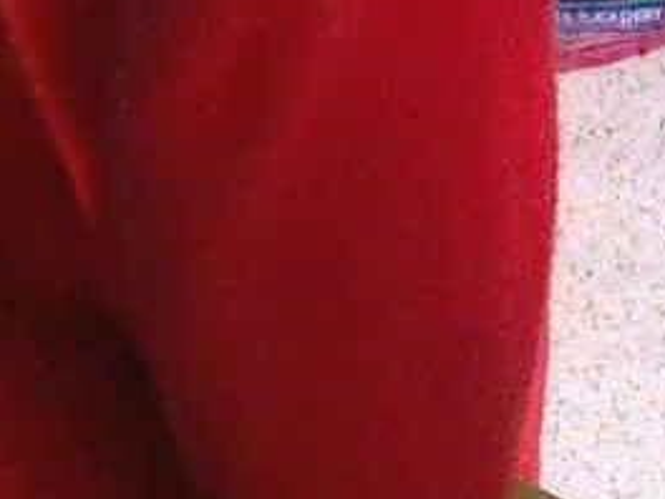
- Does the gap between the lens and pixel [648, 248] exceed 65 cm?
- nope
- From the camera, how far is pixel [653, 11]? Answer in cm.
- 38.4 cm
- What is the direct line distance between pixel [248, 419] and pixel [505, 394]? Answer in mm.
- 17 mm
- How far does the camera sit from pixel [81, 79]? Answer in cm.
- 5.8 cm
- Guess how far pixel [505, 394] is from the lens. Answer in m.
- 0.064 m
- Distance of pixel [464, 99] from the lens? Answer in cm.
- 6.1 cm
